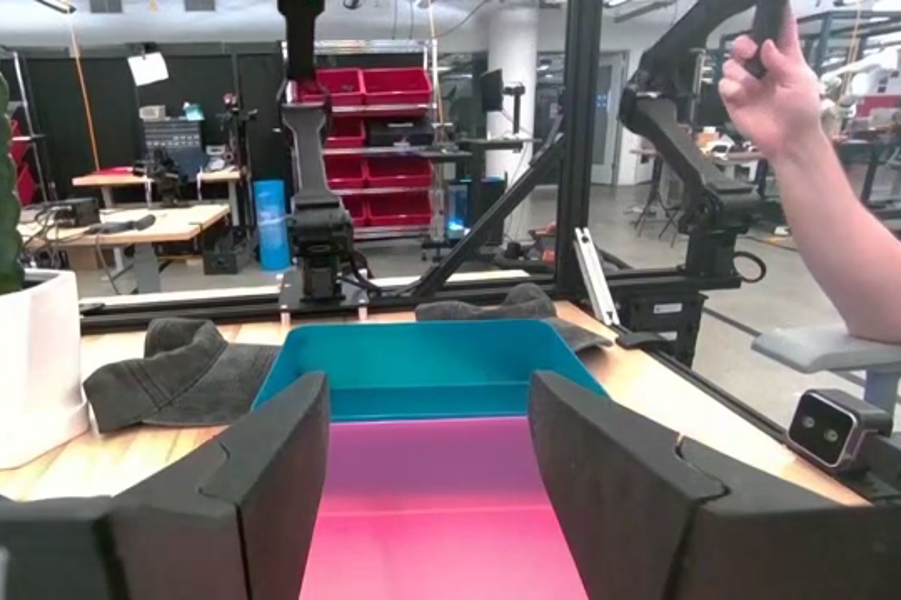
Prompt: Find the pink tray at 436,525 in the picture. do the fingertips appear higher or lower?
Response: Higher.

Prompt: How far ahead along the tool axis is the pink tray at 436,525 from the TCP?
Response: Approx. 18.9cm.

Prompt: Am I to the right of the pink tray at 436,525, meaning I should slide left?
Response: no

